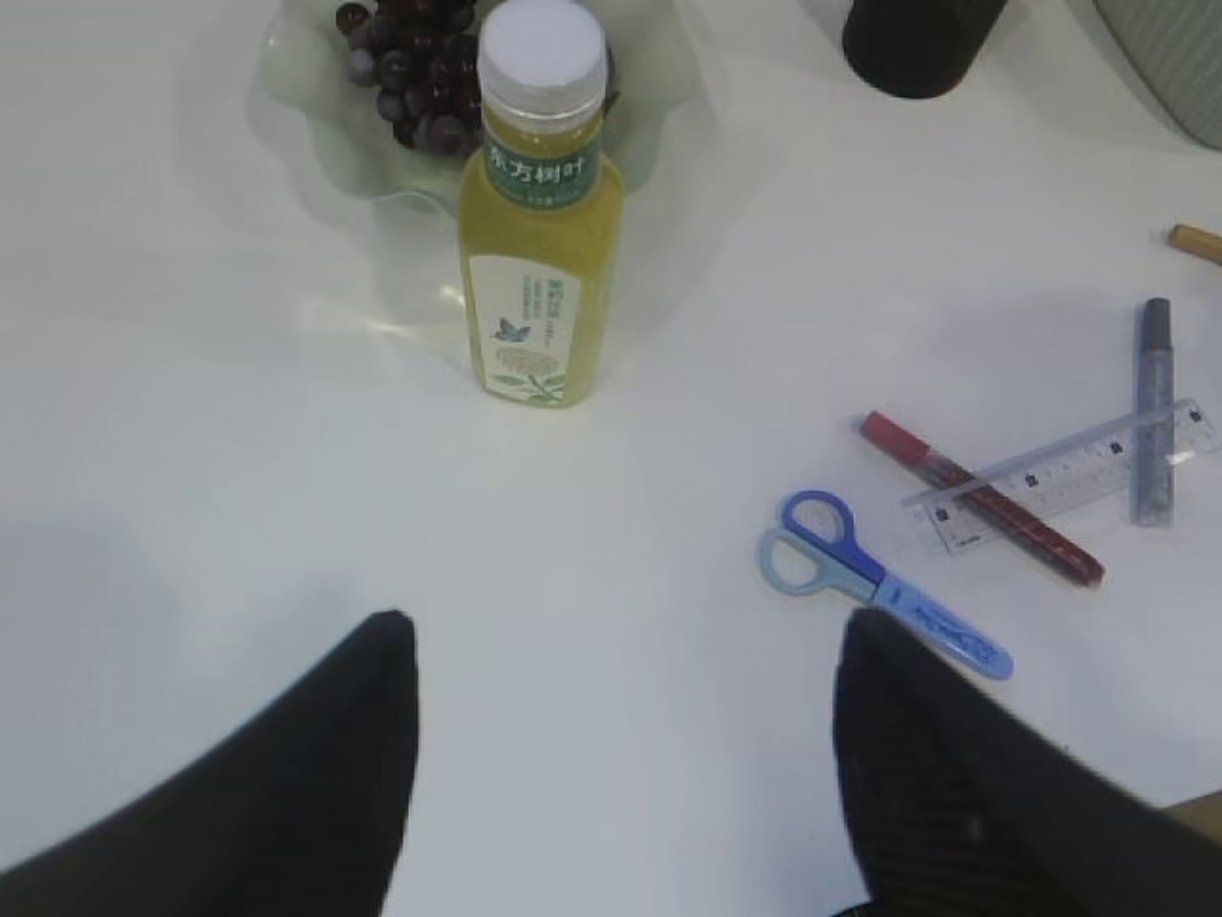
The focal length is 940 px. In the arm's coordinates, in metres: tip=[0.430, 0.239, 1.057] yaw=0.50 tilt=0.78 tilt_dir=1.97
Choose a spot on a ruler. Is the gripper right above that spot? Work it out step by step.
Ruler: at (1083, 467)
Where the gripper would land: (549, 781)
Offset right in the image: about 0.256 m
Offset up in the image: about 0.147 m
Image right, in the arm's axes = (cos(yaw), sin(yaw)) = (cos(0.50), sin(0.50)) = (0.878, 0.479)
Image up, in the arm's axes = (-sin(yaw), cos(yaw)) = (-0.479, 0.878)
Move = offset right * image right + offset up * image up = 0.256 * (0.878, 0.479) + 0.147 * (-0.479, 0.878) = (0.154, 0.252) m
Goal = tip + move = (0.430, 0.239) + (0.154, 0.252) = (0.584, 0.491) m
Distance to move = sqrt(0.154^2 + 0.252^2) = 0.295 m
Lined up (within 0.02 m)? 0.295 >= 0.02, so no
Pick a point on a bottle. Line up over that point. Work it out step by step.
Bottle: at (541, 199)
Where the gripper would land: (549, 781)
Offset right in the image: about -0.014 m
Offset up in the image: about 0.182 m
Image right, in the arm's axes = (cos(yaw), sin(yaw)) = (cos(0.50), sin(0.50)) = (0.878, 0.479)
Image up, in the arm's axes = (-sin(yaw), cos(yaw)) = (-0.479, 0.878)
Move = offset right * image right + offset up * image up = -0.014 * (0.878, 0.479) + 0.182 * (-0.479, 0.878) = (-0.099, 0.153) m
Goal = tip + move = (0.430, 0.239) + (-0.099, 0.153) = (0.331, 0.392) m
Distance to move = sqrt((-0.099)^2 + 0.153^2) = 0.182 m
Lined up already (within 0.02 m)? 0.182 >= 0.02, so no
